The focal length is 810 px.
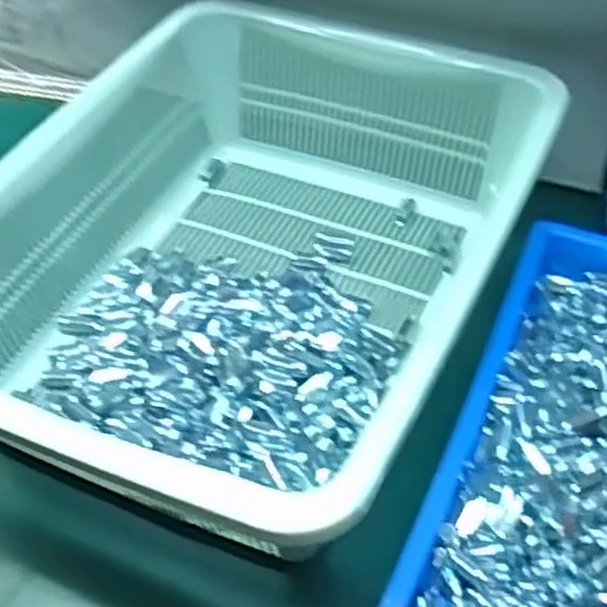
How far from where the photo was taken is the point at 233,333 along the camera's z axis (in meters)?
0.555

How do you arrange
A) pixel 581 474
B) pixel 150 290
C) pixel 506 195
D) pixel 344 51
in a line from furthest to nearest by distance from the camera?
pixel 344 51
pixel 150 290
pixel 506 195
pixel 581 474

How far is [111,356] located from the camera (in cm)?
56.6

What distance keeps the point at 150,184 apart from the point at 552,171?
334 mm

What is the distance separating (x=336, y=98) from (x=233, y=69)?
9.0cm

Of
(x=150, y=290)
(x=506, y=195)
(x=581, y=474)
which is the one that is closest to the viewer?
(x=581, y=474)

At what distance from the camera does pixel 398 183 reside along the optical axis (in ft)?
2.329

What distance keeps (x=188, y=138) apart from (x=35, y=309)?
21.6cm

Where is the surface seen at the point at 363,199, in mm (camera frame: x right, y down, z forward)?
(50, -84, 692)

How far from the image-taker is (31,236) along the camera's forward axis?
0.570 meters

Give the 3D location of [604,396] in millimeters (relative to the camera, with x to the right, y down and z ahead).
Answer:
(176, 55, 476)

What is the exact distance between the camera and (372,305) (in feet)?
1.978

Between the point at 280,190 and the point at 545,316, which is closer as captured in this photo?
the point at 545,316

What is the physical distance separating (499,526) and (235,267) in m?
0.289

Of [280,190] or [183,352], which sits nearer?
[183,352]

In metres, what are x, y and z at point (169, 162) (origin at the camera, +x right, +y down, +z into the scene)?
(-0.111, -0.115, 0.693)

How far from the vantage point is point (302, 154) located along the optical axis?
2.426 feet

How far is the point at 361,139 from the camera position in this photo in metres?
0.720

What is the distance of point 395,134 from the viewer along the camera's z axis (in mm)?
703

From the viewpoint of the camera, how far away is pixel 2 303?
1.817ft

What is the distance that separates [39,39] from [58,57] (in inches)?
0.91

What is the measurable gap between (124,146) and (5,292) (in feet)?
0.519
